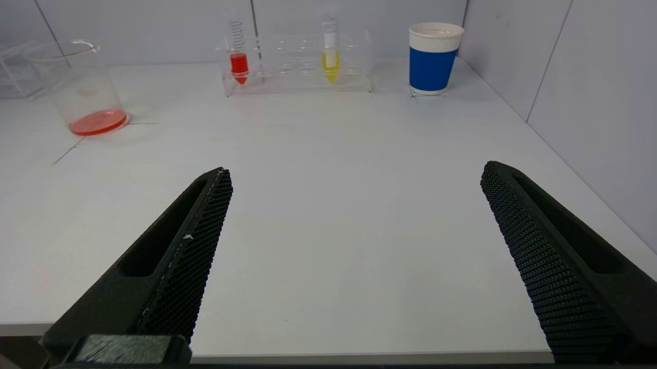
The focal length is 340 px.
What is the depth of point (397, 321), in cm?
23.0
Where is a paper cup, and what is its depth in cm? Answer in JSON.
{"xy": [434, 40], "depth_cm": 45.8}
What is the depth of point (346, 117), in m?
0.471
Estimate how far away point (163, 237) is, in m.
0.091
